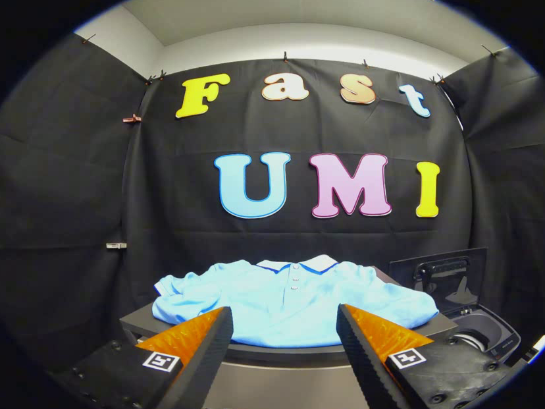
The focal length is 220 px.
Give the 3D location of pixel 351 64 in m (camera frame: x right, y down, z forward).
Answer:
(0.445, -0.977, 0.963)

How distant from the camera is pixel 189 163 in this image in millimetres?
930

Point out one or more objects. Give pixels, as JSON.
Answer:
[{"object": "washing machine", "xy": [481, 334]}, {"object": "light blue polo shirt", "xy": [286, 298]}]

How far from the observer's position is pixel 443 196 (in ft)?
2.783

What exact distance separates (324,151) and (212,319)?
91.4 cm

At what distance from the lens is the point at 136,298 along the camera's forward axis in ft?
2.700

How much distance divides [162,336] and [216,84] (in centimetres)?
123.4

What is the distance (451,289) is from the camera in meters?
0.381

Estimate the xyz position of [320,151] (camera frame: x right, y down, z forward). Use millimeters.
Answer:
(210, -274, 914)

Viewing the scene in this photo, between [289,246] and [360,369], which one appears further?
[289,246]

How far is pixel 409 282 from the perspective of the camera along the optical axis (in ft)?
1.380

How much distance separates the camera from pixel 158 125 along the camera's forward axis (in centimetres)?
94.9

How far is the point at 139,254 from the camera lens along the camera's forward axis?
2.864ft

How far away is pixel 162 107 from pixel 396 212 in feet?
4.388

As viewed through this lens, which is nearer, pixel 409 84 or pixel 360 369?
pixel 360 369

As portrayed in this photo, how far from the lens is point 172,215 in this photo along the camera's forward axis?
914 mm

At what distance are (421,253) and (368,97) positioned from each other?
953 mm
